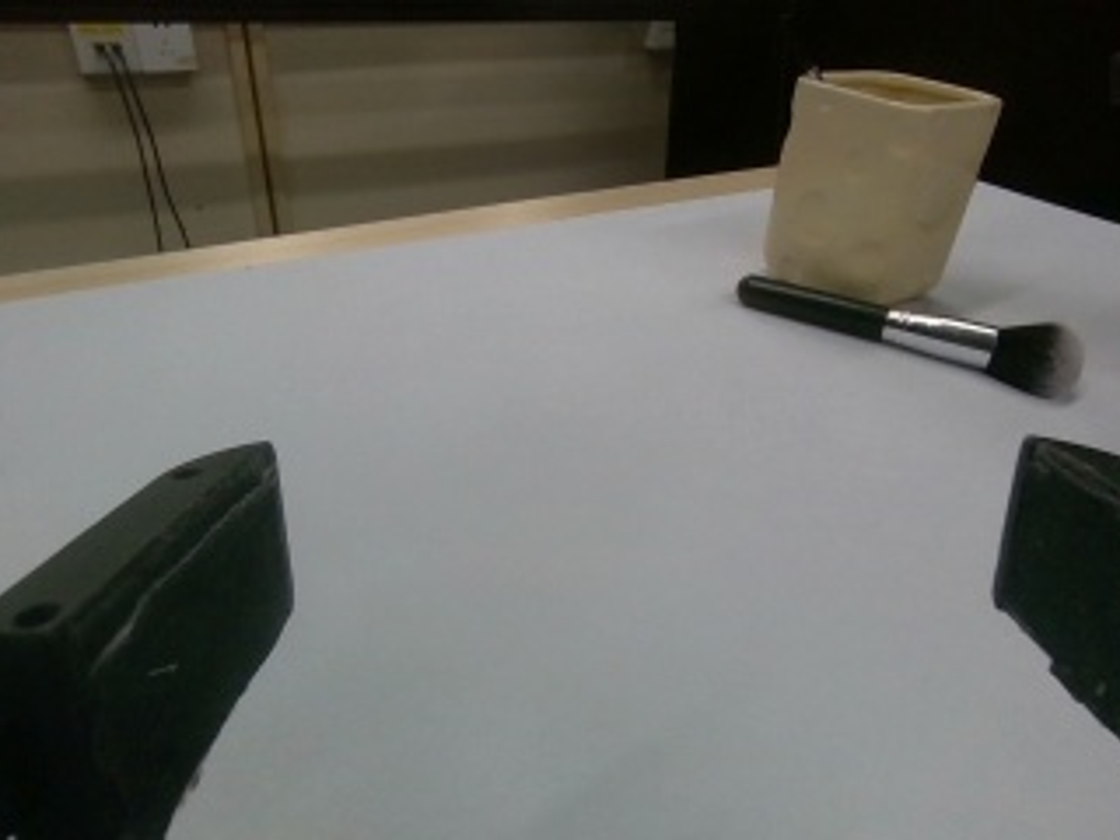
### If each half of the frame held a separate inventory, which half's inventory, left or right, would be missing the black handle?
left

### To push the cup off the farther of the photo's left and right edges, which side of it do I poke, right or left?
right

